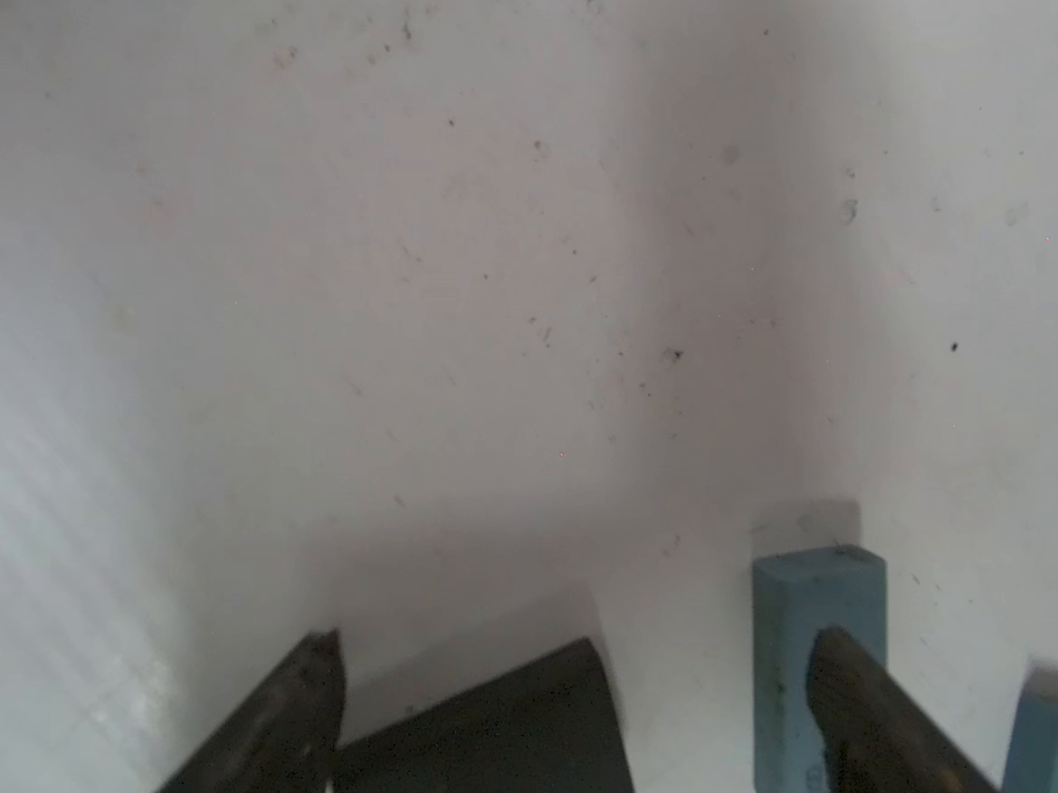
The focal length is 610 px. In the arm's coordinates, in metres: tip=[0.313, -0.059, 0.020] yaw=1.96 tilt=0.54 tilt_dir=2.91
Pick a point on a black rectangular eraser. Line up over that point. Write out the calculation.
Black rectangular eraser: at (484, 758)
Going straight down, the gripper lands at: (545, 616)
Offset right in the image: about -0.012 m
Offset up in the image: about -0.016 m
Image right, in the arm's axes = (cos(yaw), sin(yaw)) = (cos(1.96), sin(1.96)) = (-0.379, 0.925)
Image up, in the arm's axes = (-sin(yaw), cos(yaw)) = (-0.925, -0.379)
Move = offset right * image right + offset up * image up = -0.012 * (-0.379, 0.925) + (-0.016) * (-0.925, -0.379) = (0.019, -0.005) m
New position = tip + move = (0.313, -0.059) + (0.019, -0.005) = (0.332, -0.064) m
Length of the move = sqrt(0.019^2 + (-0.005)^2) = 0.01965 m
Lined up before moving (within 0.02 m)? 0.01965 < 0.02, so yes
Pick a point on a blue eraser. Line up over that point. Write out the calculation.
Blue eraser: at (816, 609)
Going straight down, the gripper lands at: (545, 616)
Offset right in the image: about 0.049 m
Offset up in the image: about -0.002 m
Image right, in the arm's axes = (cos(yaw), sin(yaw)) = (cos(1.96), sin(1.96)) = (-0.379, 0.925)
Image up, in the arm's axes = (-sin(yaw), cos(yaw)) = (-0.925, -0.379)
Move = offset right * image right + offset up * image up = 0.049 * (-0.379, 0.925) + (-0.002) * (-0.925, -0.379) = (-0.017, 0.046) m
New position = tip + move = (0.313, -0.059) + (-0.017, 0.046) = (0.296, -0.013) m
Length of the move = sqrt((-0.017)^2 + 0.046^2) = 0.049 m
Lined up before moving (within 0.02 m)? 0.049 >= 0.02, so no
